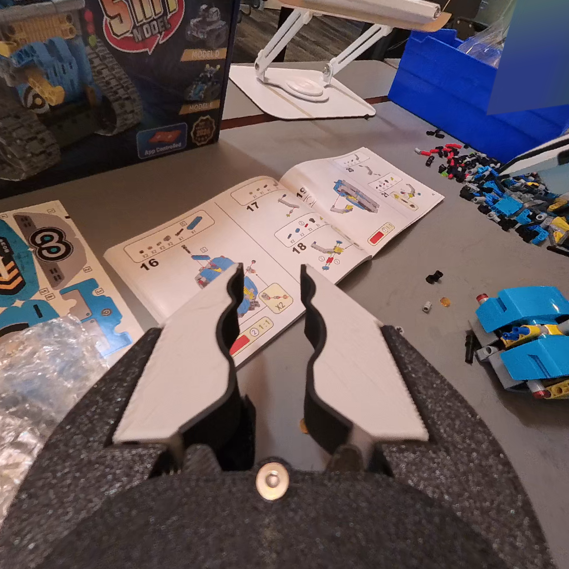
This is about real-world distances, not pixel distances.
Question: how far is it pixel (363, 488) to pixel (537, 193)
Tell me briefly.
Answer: The Euclidean distance from pixel (363, 488) to pixel (537, 193) measures 566mm.

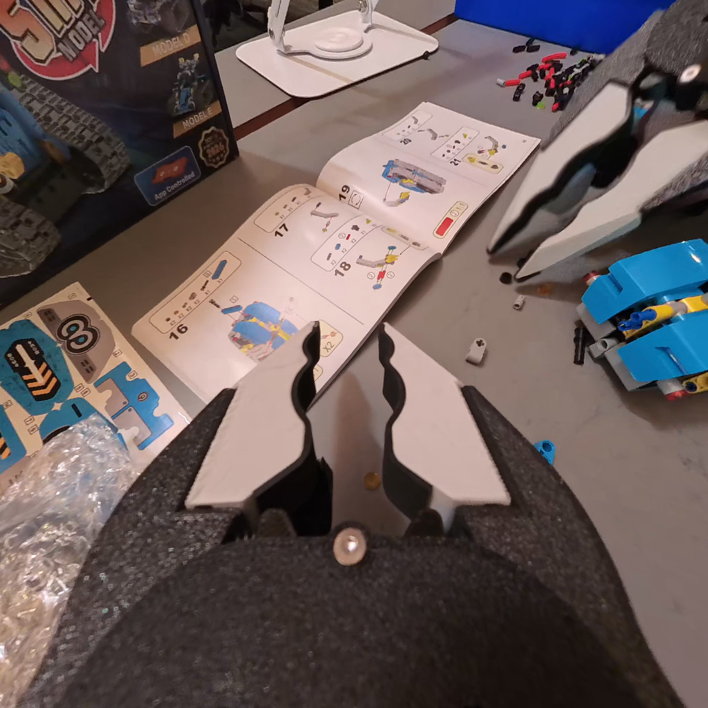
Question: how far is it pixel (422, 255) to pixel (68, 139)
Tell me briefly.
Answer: The Euclidean distance from pixel (422, 255) to pixel (68, 139) measures 230mm.

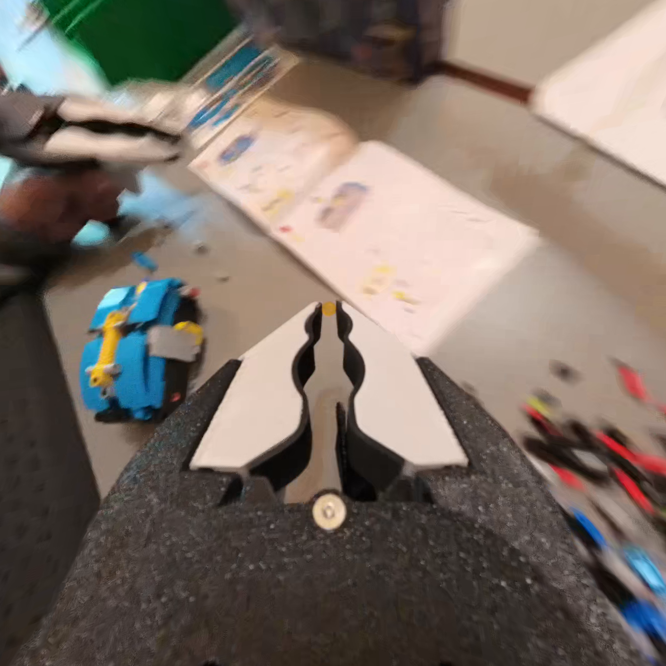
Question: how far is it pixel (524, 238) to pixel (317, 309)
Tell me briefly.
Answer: The Euclidean distance from pixel (524, 238) to pixel (317, 309) measures 180mm.

